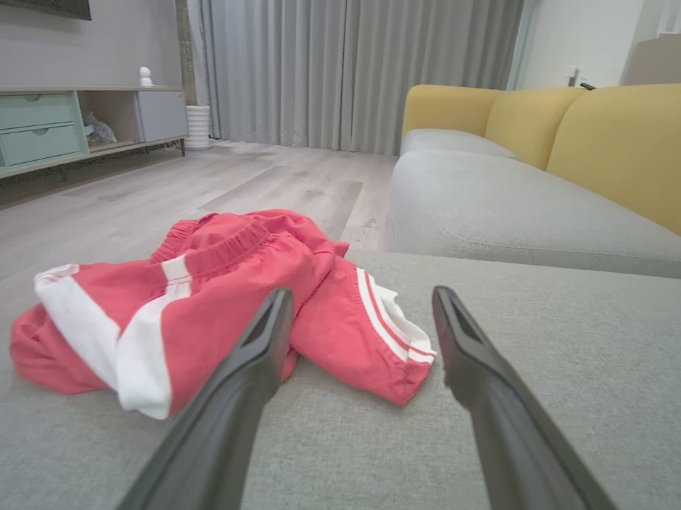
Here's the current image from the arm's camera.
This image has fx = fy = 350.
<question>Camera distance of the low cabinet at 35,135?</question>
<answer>163.9cm</answer>
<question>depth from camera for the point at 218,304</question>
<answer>19.7cm</answer>
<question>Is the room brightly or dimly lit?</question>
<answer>Brightly lit</answer>
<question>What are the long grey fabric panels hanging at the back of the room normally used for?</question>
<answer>Covering a window</answer>
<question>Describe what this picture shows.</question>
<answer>A gripper reaches over a grey cushioned surface where crumpled red and white clothing lies, in a living room with a yellow-backed sofa, a low cabinet and grey curtains.</answer>
